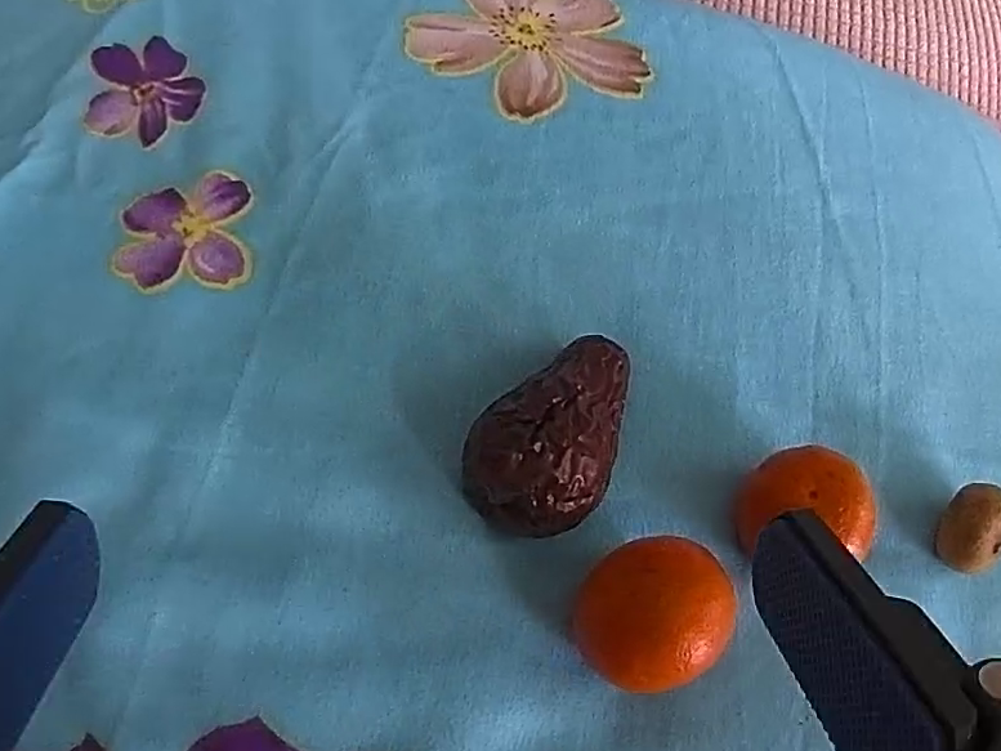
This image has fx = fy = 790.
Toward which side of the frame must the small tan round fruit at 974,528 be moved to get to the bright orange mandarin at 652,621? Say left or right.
left
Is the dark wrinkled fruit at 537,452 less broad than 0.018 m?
no
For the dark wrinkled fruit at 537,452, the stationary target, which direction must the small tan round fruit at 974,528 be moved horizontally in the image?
left
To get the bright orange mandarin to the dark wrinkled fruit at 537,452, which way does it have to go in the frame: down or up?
up
